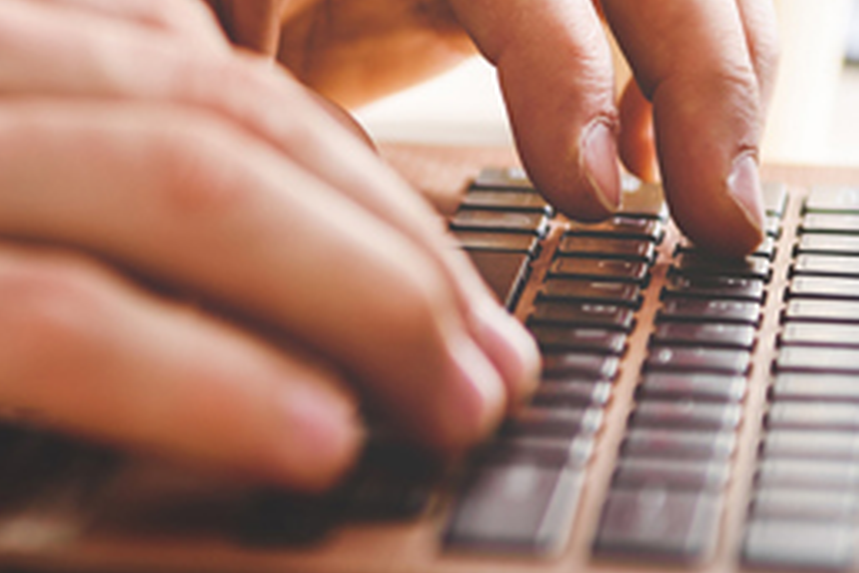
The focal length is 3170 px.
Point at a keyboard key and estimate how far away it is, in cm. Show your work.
Position in the image: (517, 508)
Opposite edges: (447, 528), (580, 491)
Size in the image = sqrt((580 - 447)^2 + (528 - 491)^2) = 138 px
Real size: about 1.5 cm
Depth = focal length * real size / size in the image = 3170 * 1.5 / 138 = 34.5 cm
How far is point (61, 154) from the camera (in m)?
0.367
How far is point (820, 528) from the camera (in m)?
0.346
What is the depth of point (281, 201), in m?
0.363
